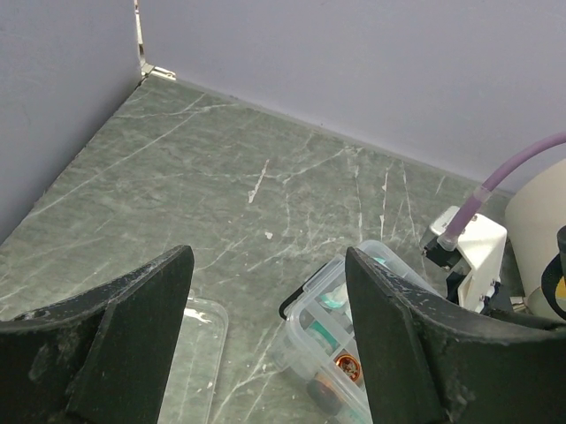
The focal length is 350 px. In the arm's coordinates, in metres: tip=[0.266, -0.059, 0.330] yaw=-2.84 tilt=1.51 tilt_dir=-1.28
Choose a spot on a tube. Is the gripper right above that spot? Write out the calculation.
Tube: at (448, 238)
Where the gripper would land: (218, 388)
Error right in the image ≈ 0.130 m
Error up in the image ≈ 0.060 m
Image right, in the arm's axes = (cos(yaw), sin(yaw)) = (cos(-2.84), sin(-2.84)) = (-0.955, -0.297)
Image up, in the arm's axes = (-sin(yaw), cos(yaw)) = (0.297, -0.955)
Move = error right × image right + error up × image up = 0.130 × (-0.955, -0.297) + 0.060 × (0.297, -0.955) = (-0.106, -0.096) m
Target = tip + move = (0.266, -0.059) + (-0.106, -0.096) = (0.160, -0.155) m
Distance to move = √((-0.106)² + (-0.096)²) = 0.143 m
Lined up (within 0.02 m)? 0.143 ≥ 0.02, so no
